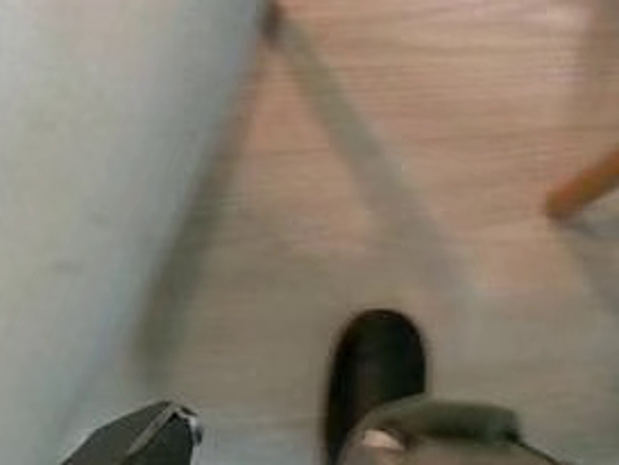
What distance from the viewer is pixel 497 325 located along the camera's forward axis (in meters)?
0.637

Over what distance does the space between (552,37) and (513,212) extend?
12.4cm

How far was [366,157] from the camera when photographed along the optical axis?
0.650m

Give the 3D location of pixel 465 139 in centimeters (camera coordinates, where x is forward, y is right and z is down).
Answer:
(64.9, 11.0, -6.5)

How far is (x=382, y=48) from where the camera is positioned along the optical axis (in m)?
0.656

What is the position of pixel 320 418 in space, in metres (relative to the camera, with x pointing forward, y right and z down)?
(0.640, 0.008, 0.130)

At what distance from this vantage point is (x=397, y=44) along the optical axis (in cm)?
65.7

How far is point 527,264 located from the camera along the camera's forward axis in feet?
2.097

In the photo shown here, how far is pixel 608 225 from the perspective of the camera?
0.636m

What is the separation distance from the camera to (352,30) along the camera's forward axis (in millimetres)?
658

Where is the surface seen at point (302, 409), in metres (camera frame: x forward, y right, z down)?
(0.639, -0.004, 0.123)

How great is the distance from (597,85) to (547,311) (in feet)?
0.533

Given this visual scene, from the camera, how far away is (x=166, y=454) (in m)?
0.102

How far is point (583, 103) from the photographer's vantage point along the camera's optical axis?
64.2cm
